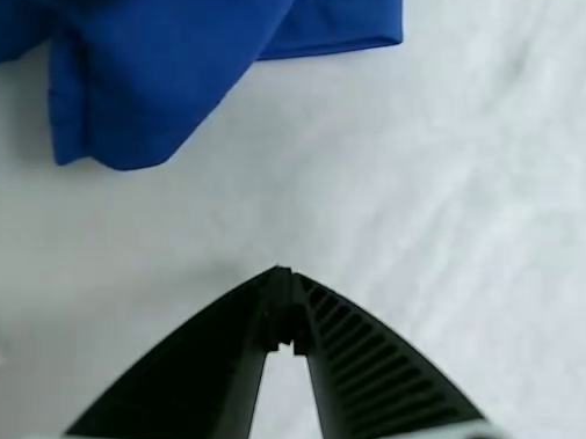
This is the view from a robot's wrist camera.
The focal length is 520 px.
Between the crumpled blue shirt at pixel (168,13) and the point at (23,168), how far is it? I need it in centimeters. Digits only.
7.0
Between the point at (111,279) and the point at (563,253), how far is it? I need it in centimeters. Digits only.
11.7
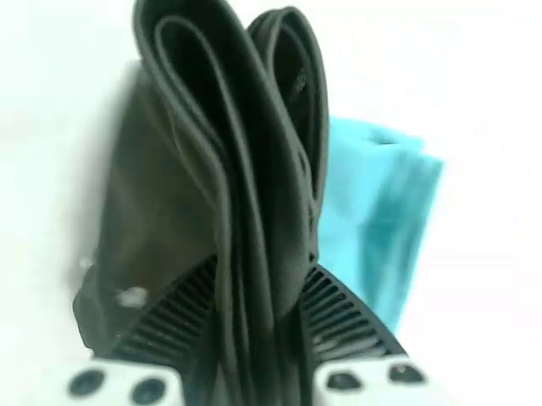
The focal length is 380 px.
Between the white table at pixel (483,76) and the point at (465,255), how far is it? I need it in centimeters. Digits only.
13.4
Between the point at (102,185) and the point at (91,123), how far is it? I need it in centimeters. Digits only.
3.8
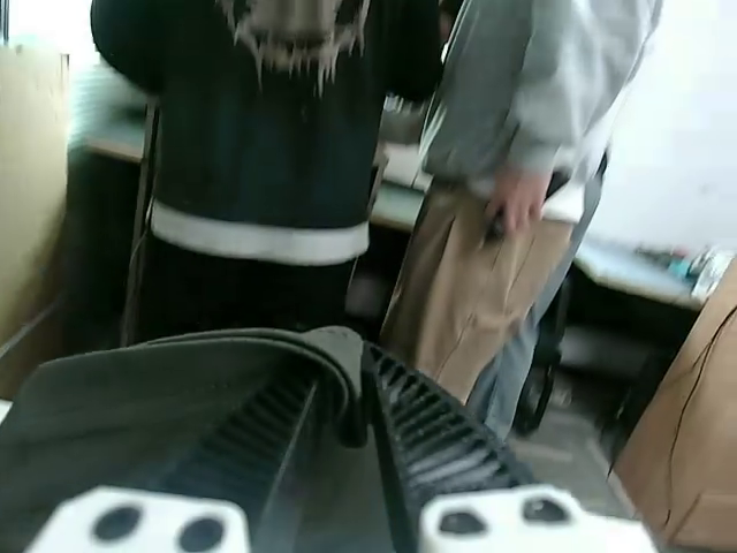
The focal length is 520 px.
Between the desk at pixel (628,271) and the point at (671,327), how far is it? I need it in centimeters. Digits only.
42.8
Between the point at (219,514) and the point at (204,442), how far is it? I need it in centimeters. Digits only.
2.2
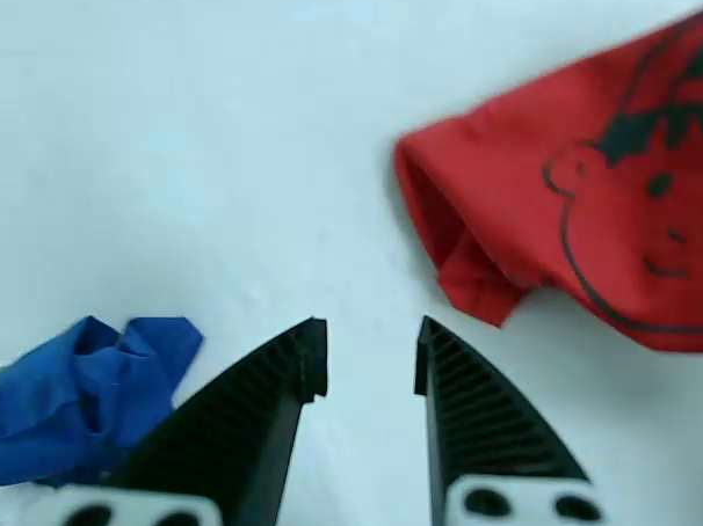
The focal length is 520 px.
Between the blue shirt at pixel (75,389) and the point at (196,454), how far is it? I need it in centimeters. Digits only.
21.3
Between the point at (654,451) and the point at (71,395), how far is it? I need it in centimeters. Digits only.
29.4
